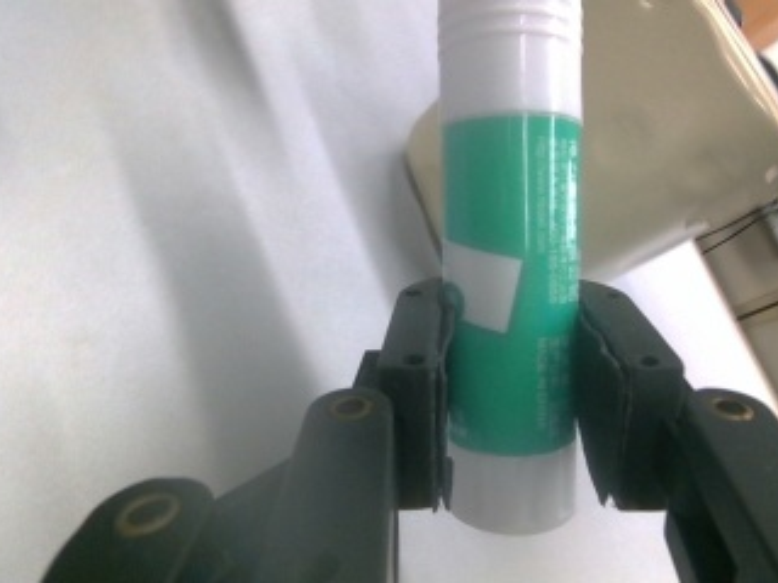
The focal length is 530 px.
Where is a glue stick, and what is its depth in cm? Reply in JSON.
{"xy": [509, 40], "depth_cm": 8.3}
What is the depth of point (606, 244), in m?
0.154
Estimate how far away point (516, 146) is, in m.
0.085
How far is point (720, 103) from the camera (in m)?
0.125
